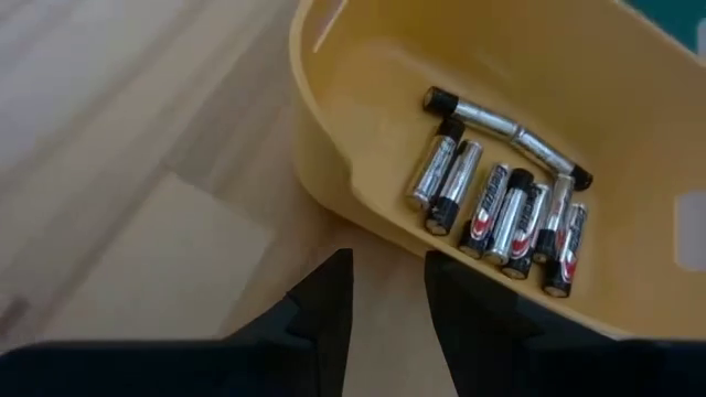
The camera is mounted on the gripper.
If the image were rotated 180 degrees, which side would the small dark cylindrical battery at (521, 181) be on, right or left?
Left

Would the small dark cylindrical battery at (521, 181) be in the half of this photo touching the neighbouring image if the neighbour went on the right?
Yes

